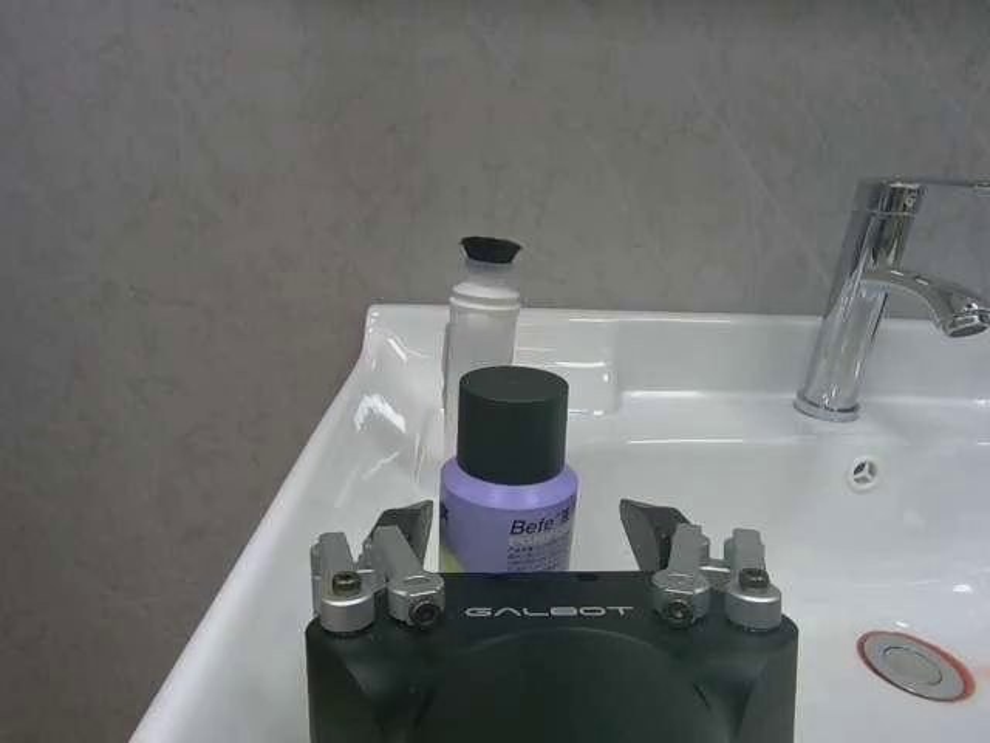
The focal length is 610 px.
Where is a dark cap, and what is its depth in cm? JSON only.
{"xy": [492, 249], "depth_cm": 31.7}
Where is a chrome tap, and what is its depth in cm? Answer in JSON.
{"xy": [876, 294], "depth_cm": 45.3}
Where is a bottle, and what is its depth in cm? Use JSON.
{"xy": [511, 479], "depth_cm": 17.7}
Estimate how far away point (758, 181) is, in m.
0.508
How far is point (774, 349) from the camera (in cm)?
52.7
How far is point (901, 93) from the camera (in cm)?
49.1
